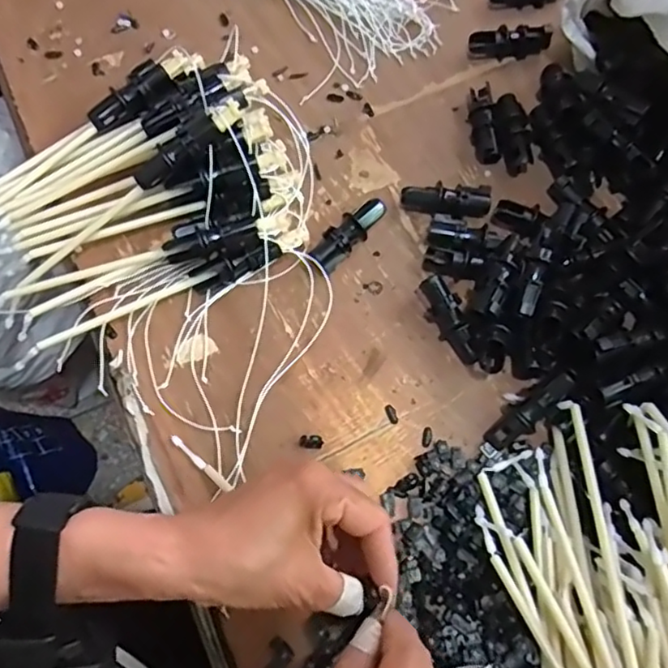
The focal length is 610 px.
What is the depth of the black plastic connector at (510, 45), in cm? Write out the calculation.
Opposite edges: (468, 42), (550, 42)
Physical size ≈ 6.9 cm
Size in the image = 550 − 468 = 82 px
Distance = focal length × physical size / size in the image = 610 × 6.9 / 82 = 51.3 cm
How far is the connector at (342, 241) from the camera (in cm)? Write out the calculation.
Opposite edges: (316, 263), (382, 201)
Physical size ≈ 6.7 cm
Size in the image = √((382 − 316)² + (263 − 201)²) = 91 px
Distance = focal length × physical size / size in the image = 610 × 6.7 / 91 = 44.9 cm
